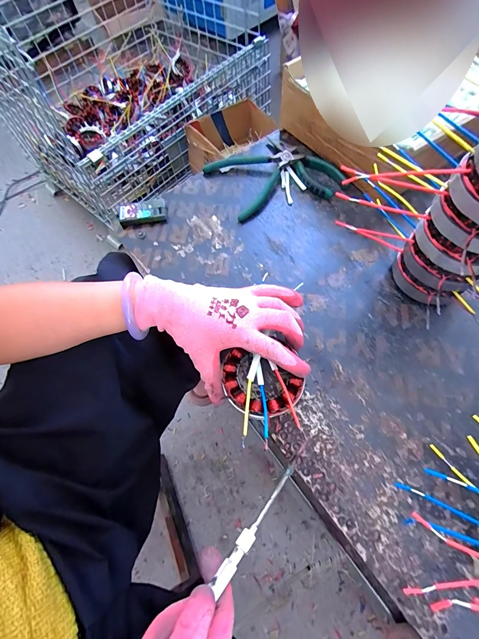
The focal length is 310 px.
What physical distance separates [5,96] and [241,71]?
77.9 cm

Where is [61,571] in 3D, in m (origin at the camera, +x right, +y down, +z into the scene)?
(-0.183, 0.260, 0.316)

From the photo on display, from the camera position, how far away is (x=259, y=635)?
0.66 m

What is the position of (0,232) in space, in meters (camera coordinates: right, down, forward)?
(-0.983, -0.360, 1.266)

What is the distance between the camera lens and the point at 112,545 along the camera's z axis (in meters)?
0.37

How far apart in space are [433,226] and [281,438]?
10.51 inches

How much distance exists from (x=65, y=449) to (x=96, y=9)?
1.65 m

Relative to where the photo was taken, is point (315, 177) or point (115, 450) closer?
point (115, 450)

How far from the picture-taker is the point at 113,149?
0.89m

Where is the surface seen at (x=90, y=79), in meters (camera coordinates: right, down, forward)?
(-0.586, -0.943, 1.206)

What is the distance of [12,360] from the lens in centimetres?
31.7

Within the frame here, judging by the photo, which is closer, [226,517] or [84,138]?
[226,517]

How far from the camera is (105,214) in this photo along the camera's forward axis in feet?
3.50

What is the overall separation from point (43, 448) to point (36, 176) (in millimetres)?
1394

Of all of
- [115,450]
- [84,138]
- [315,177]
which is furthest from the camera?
[84,138]

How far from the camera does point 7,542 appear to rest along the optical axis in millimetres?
315

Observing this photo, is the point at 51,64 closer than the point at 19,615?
No

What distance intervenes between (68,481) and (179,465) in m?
0.52

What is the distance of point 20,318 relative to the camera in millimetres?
291

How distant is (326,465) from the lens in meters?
0.31

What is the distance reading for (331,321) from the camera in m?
0.38

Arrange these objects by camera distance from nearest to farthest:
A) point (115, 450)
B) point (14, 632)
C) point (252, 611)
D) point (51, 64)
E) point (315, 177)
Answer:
1. point (14, 632)
2. point (115, 450)
3. point (315, 177)
4. point (252, 611)
5. point (51, 64)

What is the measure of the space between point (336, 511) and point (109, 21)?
175.4cm
